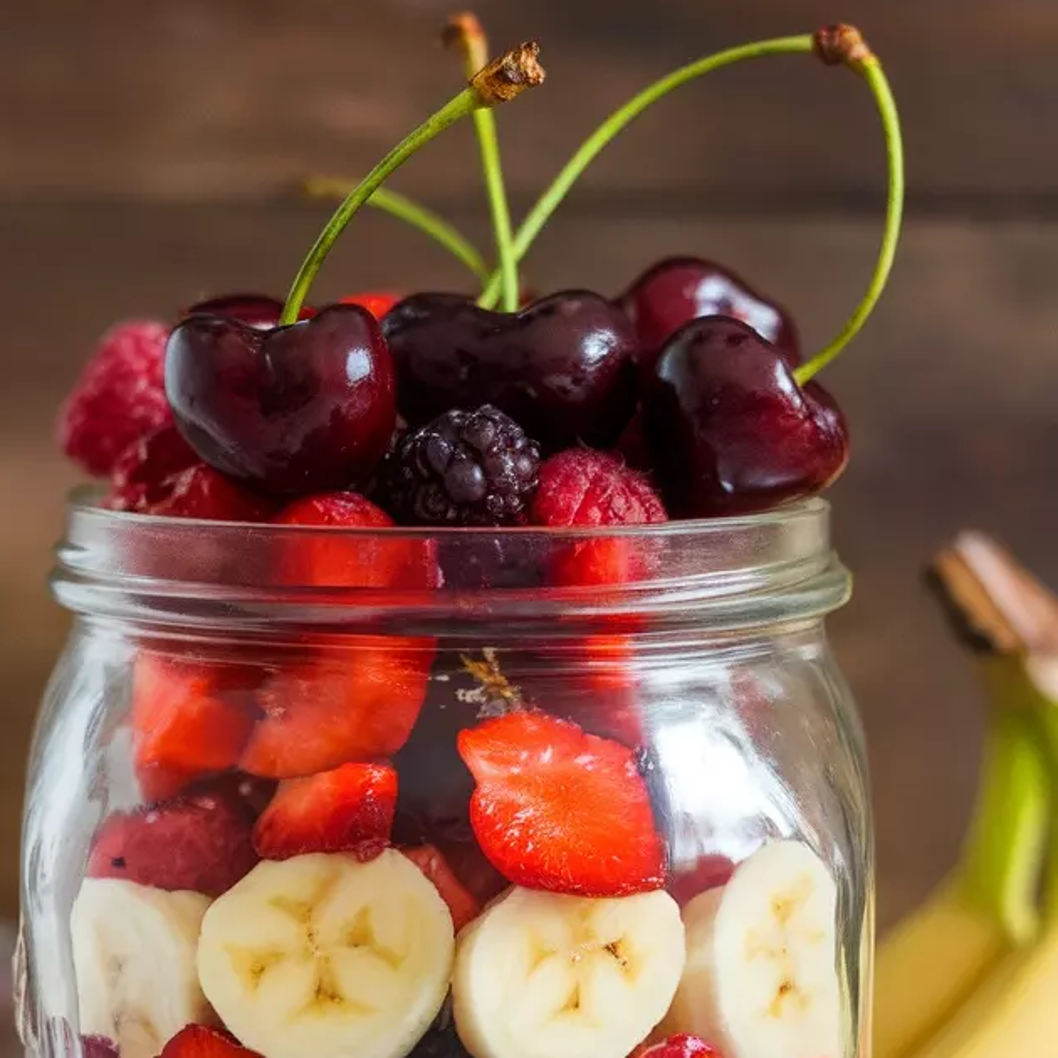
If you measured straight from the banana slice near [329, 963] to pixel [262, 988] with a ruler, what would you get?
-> 8 mm
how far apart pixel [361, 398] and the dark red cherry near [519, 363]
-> 19 mm
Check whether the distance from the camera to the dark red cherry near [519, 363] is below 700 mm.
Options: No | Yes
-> Yes
